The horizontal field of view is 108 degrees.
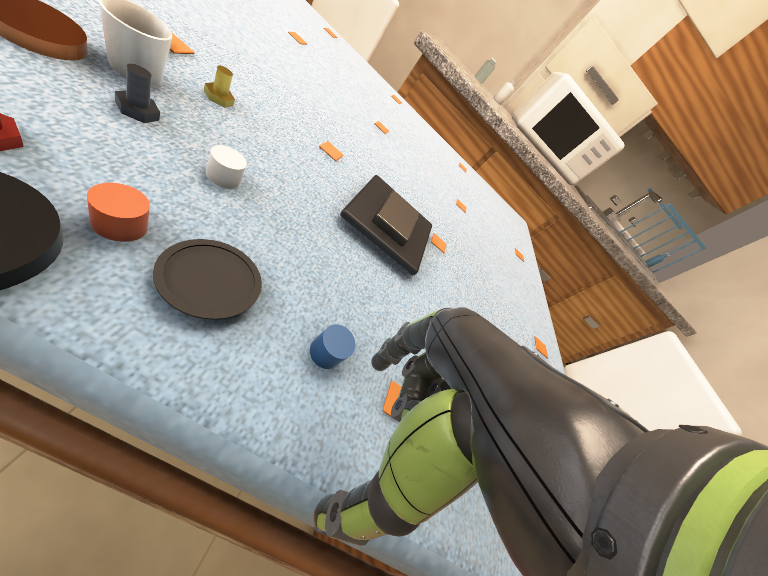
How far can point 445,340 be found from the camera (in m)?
0.118

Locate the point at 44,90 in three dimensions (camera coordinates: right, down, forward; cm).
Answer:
(-29.7, -17.3, 24.7)

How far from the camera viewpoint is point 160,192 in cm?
26.2

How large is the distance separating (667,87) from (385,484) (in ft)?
9.014

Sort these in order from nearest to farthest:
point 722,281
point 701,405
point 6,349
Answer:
1. point 6,349
2. point 701,405
3. point 722,281

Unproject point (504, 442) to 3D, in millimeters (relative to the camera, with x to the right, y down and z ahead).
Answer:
(30, 39, 71)

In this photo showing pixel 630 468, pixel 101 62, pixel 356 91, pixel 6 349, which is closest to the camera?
pixel 630 468

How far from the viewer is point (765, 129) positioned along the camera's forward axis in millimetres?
1748

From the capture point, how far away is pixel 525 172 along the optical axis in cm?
156.1

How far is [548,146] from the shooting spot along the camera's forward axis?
1.699m

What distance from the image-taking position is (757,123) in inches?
68.56

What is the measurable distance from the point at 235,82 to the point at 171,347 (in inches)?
16.71

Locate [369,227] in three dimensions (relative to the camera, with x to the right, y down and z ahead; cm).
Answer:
(-2.0, -8.5, 39.6)

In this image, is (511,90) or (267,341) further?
(511,90)

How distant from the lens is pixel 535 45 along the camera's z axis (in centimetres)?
211.7

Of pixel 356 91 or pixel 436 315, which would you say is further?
pixel 356 91

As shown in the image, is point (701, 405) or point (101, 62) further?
point (701, 405)

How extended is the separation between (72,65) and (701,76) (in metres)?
2.817

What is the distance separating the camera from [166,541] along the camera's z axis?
0.650 meters

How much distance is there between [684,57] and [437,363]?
2708mm

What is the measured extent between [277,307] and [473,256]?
0.474m

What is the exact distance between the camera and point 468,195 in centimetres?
84.8

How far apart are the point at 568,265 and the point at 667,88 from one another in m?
1.241
